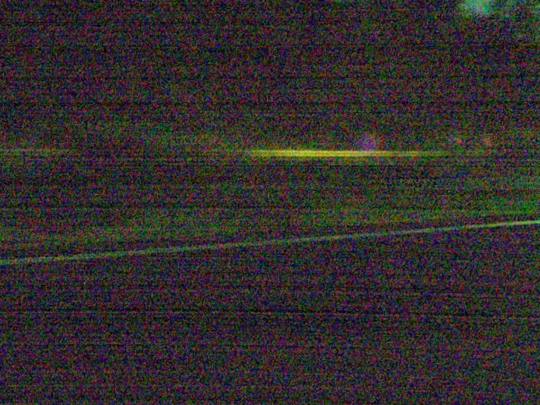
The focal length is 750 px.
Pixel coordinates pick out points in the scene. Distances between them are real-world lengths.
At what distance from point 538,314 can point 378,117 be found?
47.4 m

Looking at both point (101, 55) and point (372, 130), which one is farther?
point (372, 130)

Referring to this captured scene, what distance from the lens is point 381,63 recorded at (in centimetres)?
5333

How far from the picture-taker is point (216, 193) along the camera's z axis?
1318cm

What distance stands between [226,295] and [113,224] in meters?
4.37

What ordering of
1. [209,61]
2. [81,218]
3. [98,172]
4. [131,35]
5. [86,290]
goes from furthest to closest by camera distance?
[209,61] → [131,35] → [98,172] → [81,218] → [86,290]

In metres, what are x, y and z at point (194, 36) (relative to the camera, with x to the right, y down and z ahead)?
(-4.23, -9.02, 42.03)

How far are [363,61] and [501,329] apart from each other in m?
46.1

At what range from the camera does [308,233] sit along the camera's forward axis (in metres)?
12.3

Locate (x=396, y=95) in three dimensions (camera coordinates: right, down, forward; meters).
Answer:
(8.54, -7.27, 55.01)

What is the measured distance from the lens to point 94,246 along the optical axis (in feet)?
31.9

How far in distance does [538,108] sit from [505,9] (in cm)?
955

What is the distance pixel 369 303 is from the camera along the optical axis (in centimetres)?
727

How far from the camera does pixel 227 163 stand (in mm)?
14264

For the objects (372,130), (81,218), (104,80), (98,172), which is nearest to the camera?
(81,218)

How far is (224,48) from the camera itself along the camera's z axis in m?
43.3

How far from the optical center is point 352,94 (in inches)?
2022

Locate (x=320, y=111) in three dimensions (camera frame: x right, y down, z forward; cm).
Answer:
(308, -569, 5001)

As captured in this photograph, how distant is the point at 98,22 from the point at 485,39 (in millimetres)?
33330

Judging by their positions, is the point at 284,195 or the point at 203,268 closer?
the point at 203,268

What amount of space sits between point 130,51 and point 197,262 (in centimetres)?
3265

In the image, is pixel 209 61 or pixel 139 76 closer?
pixel 139 76

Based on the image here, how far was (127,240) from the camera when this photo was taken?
1030cm
